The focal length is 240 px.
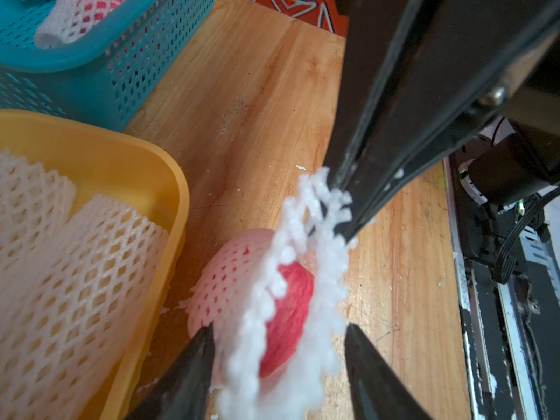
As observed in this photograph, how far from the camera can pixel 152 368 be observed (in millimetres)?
161

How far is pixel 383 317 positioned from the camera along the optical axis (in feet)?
0.684

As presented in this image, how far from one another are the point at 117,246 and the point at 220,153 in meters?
0.132

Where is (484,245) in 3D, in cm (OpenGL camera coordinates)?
(22.5, -3.6, -26.0)

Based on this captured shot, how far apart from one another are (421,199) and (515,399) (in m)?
0.180

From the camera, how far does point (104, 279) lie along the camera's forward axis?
0.139 metres

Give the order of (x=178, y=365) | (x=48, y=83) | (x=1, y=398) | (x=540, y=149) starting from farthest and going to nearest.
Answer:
(x=540, y=149) > (x=48, y=83) > (x=1, y=398) > (x=178, y=365)

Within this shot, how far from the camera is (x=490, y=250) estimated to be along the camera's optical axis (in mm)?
259

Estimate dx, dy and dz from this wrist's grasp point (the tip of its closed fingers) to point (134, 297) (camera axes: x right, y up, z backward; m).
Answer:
(-0.087, -0.002, -0.047)

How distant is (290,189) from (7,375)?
217mm

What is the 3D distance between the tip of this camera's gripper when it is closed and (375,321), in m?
0.142

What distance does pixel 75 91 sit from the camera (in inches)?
6.31

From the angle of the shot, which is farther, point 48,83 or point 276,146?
point 276,146

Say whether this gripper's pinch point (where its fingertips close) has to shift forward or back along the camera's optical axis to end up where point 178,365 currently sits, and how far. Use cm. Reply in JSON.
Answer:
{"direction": "back", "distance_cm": 2.5}

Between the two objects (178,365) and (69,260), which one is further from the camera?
(69,260)

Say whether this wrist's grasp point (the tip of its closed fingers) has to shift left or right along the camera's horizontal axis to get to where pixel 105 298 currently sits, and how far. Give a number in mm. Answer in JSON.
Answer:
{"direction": "left", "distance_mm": 100}

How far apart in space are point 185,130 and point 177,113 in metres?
0.024

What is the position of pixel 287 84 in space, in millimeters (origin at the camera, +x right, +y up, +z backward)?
(10, 163, -321)

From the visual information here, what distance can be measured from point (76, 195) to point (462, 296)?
14.02 inches

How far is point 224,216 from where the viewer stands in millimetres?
218

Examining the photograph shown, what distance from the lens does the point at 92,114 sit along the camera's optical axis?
186 millimetres

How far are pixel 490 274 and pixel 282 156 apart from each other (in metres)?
0.254

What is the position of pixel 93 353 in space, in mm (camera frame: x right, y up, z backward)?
(-101, -72, -128)

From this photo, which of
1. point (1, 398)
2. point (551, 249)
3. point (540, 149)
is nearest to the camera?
point (1, 398)

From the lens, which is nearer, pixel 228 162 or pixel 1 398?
pixel 1 398

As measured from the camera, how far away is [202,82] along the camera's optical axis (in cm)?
28.9

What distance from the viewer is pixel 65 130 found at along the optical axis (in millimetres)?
156
